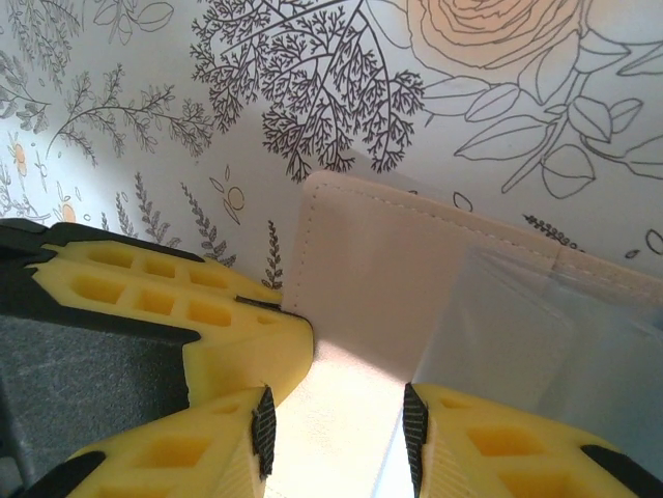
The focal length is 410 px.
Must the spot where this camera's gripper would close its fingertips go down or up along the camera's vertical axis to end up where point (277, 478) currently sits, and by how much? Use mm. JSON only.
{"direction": "down", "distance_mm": 45}

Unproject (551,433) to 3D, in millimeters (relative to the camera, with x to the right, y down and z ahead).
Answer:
(36, 30, 66)

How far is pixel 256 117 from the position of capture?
0.117m

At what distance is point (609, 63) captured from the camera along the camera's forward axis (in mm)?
69

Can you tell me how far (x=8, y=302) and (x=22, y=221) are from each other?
1.69 inches

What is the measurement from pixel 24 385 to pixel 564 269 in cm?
10.2

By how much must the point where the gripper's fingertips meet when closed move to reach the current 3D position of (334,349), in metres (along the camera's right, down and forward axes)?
(-0.001, -0.007, 0.022)

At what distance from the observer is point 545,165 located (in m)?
0.077

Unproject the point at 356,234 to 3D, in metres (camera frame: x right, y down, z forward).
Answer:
(0.006, -0.004, 0.104)

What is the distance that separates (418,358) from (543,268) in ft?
0.123

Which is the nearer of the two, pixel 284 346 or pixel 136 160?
pixel 284 346

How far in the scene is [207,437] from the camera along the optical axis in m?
0.069

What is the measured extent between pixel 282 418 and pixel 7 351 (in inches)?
3.26

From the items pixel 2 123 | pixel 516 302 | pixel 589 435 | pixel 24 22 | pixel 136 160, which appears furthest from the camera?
pixel 2 123

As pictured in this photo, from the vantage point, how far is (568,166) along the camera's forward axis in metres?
0.075

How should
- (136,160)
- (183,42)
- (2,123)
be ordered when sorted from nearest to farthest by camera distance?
1. (183,42)
2. (136,160)
3. (2,123)

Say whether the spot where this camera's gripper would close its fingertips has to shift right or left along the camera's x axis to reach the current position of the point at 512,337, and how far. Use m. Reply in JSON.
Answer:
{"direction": "right", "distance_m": 0.037}

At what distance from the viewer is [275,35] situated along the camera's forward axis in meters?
0.107

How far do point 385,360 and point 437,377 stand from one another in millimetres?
14

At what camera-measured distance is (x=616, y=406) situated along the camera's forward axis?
78mm

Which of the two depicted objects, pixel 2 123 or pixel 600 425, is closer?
pixel 600 425

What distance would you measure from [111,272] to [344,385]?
0.068 meters

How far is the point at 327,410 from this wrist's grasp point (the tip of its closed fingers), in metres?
0.031

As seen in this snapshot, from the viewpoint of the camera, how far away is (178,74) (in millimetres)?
133

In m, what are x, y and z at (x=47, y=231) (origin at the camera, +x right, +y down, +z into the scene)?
(-0.075, -0.004, 0.104)

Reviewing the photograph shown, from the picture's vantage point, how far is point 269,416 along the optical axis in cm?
9.1

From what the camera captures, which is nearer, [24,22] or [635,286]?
[635,286]
